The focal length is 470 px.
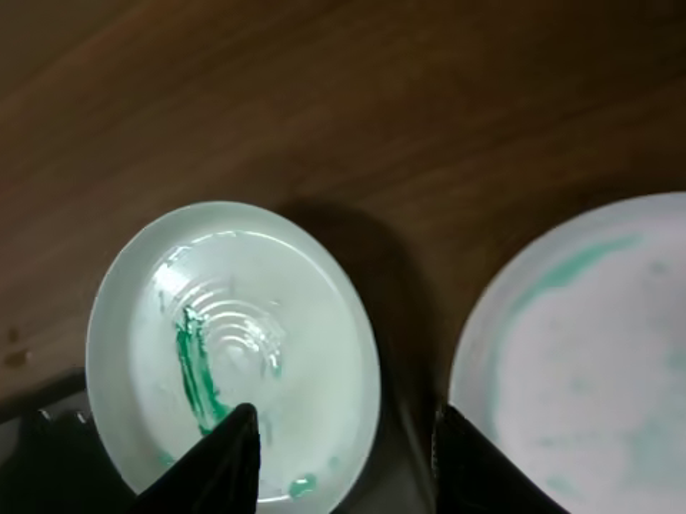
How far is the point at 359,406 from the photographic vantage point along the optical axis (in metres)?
0.230

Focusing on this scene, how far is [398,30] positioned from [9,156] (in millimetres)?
352

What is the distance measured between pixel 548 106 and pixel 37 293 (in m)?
0.385

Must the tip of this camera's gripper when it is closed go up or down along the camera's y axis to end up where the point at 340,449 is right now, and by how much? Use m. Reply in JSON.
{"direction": "down", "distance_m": 0.063}

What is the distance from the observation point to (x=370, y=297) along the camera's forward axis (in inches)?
10.22

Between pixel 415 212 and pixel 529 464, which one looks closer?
pixel 529 464

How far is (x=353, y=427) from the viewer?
0.232 meters

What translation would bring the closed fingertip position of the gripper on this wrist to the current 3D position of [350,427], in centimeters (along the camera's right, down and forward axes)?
(0.4, 5.1, 13.8)

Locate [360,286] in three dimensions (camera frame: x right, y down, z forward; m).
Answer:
(0.010, 0.017, 0.263)

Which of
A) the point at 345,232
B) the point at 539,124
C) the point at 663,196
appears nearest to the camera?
the point at 663,196

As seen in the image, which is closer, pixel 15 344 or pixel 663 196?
pixel 663 196

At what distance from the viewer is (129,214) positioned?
33.9 centimetres

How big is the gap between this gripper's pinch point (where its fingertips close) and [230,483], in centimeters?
2.8

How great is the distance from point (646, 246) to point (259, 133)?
229 millimetres

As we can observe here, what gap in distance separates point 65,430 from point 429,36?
0.360m

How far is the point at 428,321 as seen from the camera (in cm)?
24.6

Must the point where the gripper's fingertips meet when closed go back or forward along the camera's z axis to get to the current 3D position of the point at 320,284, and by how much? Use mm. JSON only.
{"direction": "forward", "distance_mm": 147}

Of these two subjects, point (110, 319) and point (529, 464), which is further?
point (110, 319)

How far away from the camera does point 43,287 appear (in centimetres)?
36.3

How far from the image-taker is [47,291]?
1.181 feet

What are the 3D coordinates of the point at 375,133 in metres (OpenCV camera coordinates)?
(0.019, -0.073, 0.273)

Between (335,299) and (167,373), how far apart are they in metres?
0.122

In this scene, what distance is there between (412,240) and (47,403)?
29.2 cm

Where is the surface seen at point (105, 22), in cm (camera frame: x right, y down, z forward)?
(-19.7, -19.4, 38.0)

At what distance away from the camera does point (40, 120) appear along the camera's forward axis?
0.394 meters

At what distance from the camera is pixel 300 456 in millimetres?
251

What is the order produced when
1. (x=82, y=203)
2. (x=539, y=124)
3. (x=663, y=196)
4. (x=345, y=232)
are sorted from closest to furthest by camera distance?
(x=663, y=196) → (x=539, y=124) → (x=345, y=232) → (x=82, y=203)
